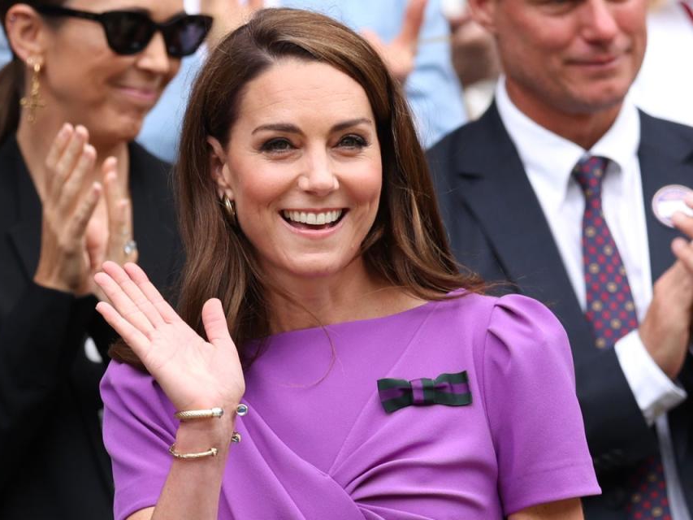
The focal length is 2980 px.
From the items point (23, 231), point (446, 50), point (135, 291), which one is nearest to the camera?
point (135, 291)

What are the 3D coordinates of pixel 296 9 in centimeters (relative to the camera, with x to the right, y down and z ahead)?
(-11, -57, 676)

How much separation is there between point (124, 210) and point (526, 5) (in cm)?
132

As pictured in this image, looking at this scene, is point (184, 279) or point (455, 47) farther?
point (455, 47)

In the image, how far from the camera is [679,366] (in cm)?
777

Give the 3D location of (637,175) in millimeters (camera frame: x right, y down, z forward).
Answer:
(828, -242, 8486)

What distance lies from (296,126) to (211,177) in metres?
0.51

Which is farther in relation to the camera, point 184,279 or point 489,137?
point 489,137

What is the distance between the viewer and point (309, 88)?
6344mm

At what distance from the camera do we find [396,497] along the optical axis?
6.06 m

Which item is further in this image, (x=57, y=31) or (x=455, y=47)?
(x=455, y=47)

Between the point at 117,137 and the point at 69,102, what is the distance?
0.57 ft

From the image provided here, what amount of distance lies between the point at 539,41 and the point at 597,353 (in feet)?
3.71

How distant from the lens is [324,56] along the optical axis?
21.1ft

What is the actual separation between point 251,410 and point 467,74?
525 cm

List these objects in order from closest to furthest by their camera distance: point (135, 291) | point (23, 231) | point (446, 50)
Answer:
point (135, 291) < point (23, 231) < point (446, 50)

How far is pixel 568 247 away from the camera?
8.26 meters

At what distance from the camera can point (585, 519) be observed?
25.0ft

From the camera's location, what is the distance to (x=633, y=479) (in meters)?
7.79

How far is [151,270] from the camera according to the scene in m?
8.39

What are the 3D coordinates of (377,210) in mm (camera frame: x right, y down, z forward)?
(70, -111, 6738)

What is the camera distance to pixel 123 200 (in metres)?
8.30

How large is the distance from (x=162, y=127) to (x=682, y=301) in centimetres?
317
